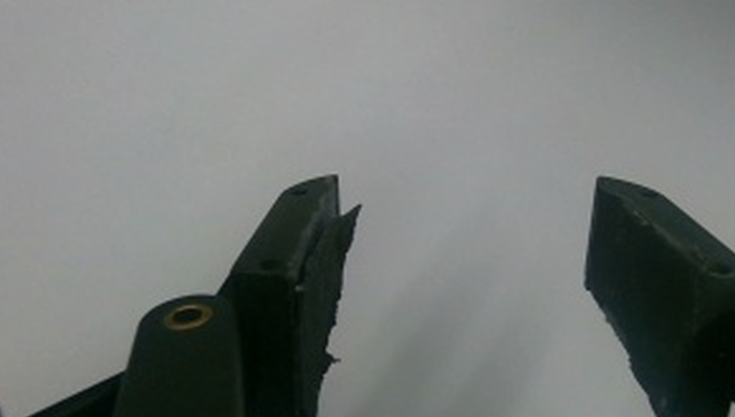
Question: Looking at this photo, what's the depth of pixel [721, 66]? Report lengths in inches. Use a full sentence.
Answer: Pixel [721, 66] sits 10.4 in from the camera.

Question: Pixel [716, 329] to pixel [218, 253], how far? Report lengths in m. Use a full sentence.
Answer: As the crow flies, pixel [716, 329] to pixel [218, 253] is 0.163 m.

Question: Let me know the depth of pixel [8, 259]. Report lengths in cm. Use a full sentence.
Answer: Seen from the camera, pixel [8, 259] lies at a depth of 19.5 cm.

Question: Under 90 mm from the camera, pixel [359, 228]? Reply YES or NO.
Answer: NO

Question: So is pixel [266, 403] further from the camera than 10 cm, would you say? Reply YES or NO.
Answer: NO

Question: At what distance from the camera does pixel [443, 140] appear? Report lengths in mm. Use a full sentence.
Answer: The camera sees pixel [443, 140] at a depth of 231 mm.

